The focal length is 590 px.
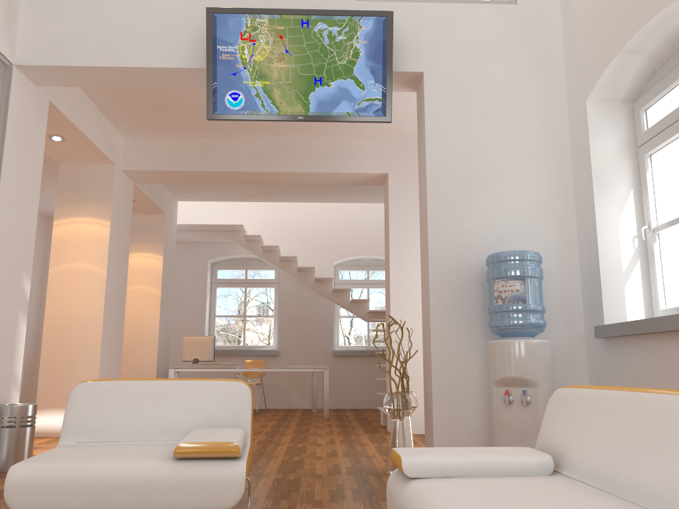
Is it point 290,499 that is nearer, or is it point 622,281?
point 290,499

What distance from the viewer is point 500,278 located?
3922 millimetres

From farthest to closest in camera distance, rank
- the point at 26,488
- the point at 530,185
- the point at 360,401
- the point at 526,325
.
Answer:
1. the point at 360,401
2. the point at 530,185
3. the point at 526,325
4. the point at 26,488

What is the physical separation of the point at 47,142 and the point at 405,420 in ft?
15.0

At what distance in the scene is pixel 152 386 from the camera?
2994mm

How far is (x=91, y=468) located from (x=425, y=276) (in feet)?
9.08

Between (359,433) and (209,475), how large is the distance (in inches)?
171

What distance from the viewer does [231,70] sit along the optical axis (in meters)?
4.38

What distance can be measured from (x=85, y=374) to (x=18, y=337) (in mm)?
1791

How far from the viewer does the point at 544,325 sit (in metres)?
3.87

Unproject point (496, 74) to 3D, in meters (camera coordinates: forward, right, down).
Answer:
(4.61, 1.23, -1.41)

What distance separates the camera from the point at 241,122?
21.4ft

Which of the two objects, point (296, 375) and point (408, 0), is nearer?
point (408, 0)

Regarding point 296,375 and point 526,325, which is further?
point 296,375

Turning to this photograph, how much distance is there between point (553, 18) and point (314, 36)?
1.95m

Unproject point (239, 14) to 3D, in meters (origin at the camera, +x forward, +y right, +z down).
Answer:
(4.35, -0.74, -1.78)

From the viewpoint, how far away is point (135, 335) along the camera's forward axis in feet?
28.1

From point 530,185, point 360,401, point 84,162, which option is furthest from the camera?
point 360,401

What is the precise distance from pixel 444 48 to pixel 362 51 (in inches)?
27.9

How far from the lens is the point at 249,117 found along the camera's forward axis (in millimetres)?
4399

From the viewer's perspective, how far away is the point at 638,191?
414 cm

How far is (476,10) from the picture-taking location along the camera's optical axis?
185 inches

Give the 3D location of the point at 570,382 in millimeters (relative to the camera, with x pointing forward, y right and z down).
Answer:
(4176, 1641, 911)
